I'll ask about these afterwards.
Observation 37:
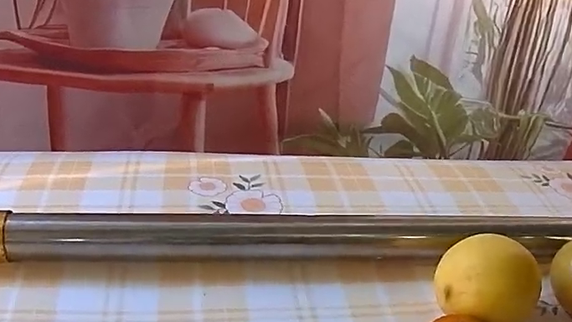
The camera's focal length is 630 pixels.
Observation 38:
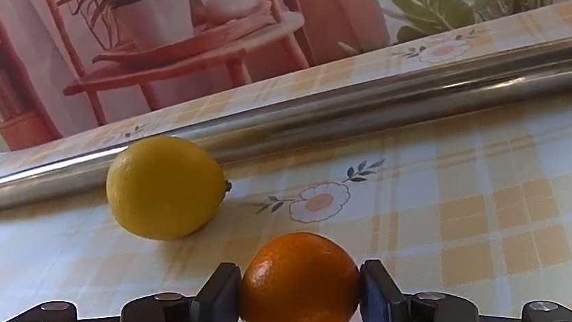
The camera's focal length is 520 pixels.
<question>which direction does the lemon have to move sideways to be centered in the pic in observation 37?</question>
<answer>left</answer>
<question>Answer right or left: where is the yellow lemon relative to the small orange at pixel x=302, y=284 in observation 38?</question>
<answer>left</answer>
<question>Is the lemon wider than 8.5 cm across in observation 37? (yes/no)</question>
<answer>No</answer>
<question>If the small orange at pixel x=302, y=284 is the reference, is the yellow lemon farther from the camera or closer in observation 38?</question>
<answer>farther</answer>
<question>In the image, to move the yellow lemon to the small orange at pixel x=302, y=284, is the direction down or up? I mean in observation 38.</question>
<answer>down</answer>
